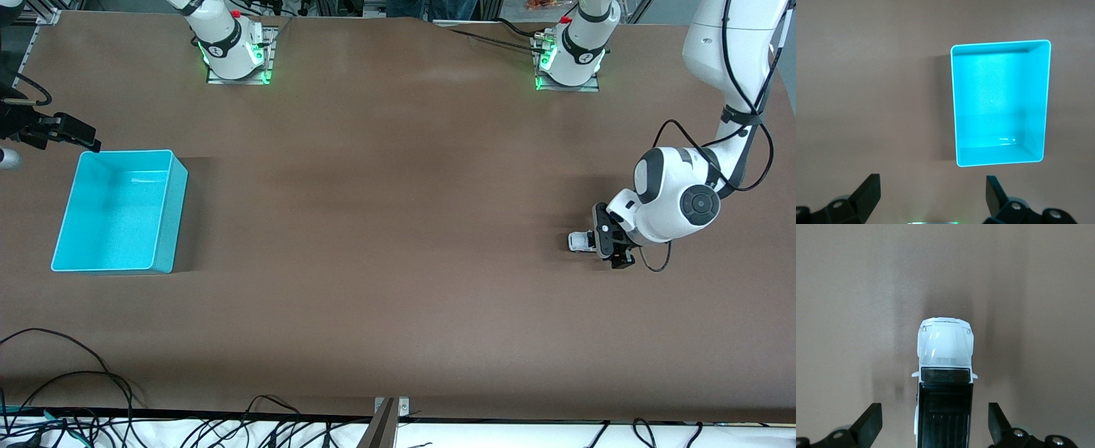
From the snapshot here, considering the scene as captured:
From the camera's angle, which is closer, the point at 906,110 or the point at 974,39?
the point at 974,39

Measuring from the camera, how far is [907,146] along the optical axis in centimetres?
59.1

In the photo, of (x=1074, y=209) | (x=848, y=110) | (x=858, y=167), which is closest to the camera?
(x=848, y=110)

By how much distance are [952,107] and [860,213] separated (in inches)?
18.16

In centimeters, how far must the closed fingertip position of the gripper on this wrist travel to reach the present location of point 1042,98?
41.0

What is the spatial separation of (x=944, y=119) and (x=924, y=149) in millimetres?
120

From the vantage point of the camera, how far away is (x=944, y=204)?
2.110 ft

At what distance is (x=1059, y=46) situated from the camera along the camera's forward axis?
1.726 ft

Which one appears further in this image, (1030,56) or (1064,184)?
(1064,184)

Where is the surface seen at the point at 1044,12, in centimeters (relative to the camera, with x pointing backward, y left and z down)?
(-50.5, -27.5, -28.5)

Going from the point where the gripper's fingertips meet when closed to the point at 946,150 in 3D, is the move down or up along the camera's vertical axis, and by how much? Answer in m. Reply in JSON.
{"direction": "down", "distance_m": 0.065}

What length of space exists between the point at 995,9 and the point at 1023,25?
0.094m

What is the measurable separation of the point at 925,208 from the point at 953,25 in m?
0.614

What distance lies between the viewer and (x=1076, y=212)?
65.6 cm

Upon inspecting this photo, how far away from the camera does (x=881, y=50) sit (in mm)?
523

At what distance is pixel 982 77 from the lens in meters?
0.543

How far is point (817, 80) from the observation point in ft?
1.773

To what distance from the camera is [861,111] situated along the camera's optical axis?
1.851ft

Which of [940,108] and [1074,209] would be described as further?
[1074,209]

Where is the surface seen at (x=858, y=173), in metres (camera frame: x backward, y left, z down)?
(-0.612, 0.301, 0.207)

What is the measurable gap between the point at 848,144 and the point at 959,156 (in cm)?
36.4

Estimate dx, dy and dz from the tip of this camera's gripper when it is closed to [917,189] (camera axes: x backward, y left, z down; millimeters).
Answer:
(-465, 92, 209)

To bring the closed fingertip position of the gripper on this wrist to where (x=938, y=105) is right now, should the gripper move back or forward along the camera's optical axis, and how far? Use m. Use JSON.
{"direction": "forward", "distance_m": 0.398}

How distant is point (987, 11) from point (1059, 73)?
28.6 centimetres

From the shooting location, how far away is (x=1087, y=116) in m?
0.574

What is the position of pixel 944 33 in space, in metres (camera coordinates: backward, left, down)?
(-0.515, 0.005, -0.226)

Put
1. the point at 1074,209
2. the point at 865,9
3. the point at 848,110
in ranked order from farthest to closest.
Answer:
the point at 1074,209 > the point at 848,110 > the point at 865,9
